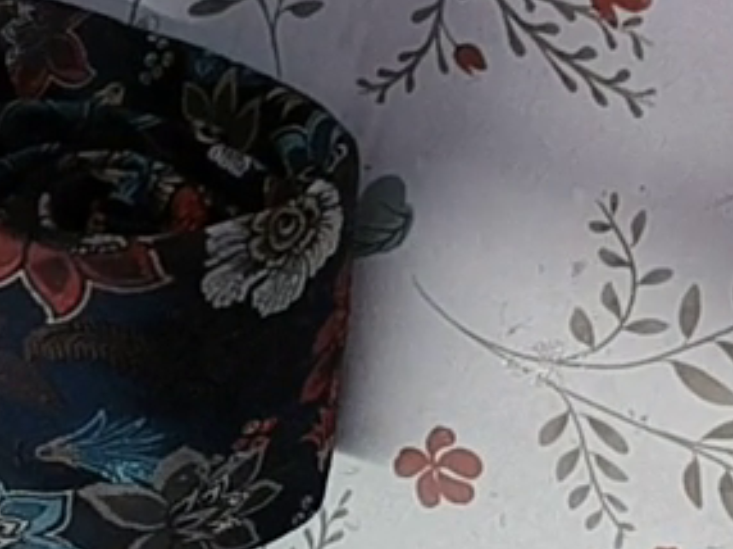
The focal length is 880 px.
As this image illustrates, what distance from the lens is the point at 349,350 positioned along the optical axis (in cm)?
17.3

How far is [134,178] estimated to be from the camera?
0.505 feet

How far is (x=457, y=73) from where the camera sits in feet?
0.514

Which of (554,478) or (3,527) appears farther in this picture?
(554,478)

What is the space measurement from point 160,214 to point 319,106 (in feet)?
0.113

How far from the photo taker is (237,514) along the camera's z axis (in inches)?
5.65

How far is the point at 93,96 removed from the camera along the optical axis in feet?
0.599

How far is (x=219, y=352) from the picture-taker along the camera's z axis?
121 mm

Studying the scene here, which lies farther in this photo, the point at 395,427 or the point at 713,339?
the point at 395,427

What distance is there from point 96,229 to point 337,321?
0.043 meters

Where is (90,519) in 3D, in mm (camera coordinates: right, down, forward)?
(-43, 41, 133)

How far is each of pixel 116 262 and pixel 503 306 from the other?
0.076 metres

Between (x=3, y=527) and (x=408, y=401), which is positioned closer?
(x=3, y=527)

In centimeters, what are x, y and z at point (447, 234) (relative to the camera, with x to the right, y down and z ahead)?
(1.5, -0.7, 16.1)

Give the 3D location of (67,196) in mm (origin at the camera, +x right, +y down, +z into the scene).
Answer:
(-51, -13, 144)

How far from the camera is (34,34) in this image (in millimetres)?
188

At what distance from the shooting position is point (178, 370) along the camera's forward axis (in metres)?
0.120

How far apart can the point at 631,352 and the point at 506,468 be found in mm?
32

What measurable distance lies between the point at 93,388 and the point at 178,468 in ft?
0.069

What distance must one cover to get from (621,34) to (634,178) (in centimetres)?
2.4

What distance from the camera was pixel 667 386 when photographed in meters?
0.147
